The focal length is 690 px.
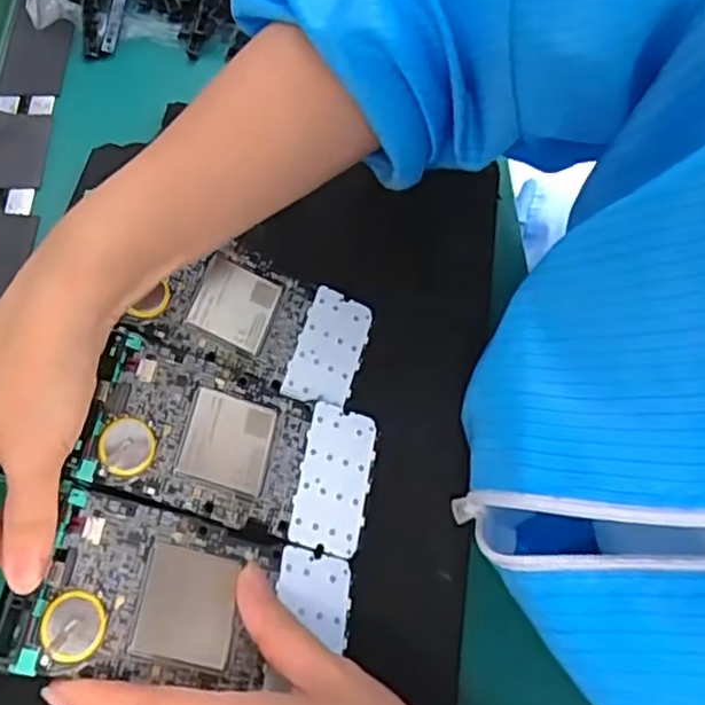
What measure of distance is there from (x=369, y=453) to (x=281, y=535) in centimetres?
5.9

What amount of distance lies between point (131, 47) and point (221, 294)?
0.727ft

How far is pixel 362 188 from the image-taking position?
0.376 meters

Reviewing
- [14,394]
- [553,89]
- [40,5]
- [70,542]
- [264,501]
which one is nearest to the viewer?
[14,394]

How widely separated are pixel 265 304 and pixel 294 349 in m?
0.027

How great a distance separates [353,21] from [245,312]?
0.507 ft

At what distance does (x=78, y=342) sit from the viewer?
0.248 metres

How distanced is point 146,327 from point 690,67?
246mm

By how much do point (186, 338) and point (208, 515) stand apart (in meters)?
0.082

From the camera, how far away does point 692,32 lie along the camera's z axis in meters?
0.228

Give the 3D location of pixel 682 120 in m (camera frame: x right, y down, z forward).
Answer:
(0.114, -0.082, 0.254)

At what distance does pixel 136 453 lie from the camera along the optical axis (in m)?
0.312

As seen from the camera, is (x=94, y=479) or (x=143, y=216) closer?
(x=143, y=216)

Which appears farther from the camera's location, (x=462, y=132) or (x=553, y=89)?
(x=462, y=132)

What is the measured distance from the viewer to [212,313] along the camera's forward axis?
1.135 ft

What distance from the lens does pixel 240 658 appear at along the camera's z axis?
1.022 ft

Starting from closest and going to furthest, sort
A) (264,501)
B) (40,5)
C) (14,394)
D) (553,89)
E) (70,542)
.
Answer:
(14,394)
(553,89)
(70,542)
(264,501)
(40,5)

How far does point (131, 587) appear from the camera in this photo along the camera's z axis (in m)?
0.298

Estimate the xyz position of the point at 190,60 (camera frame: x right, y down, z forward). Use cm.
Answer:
(-11.0, -20.1, 44.6)

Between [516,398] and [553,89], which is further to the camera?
[516,398]

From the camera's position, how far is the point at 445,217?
0.385 meters

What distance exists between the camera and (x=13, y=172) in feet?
1.302

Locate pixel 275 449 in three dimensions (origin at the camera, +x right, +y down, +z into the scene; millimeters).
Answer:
(-38, 45, 340)
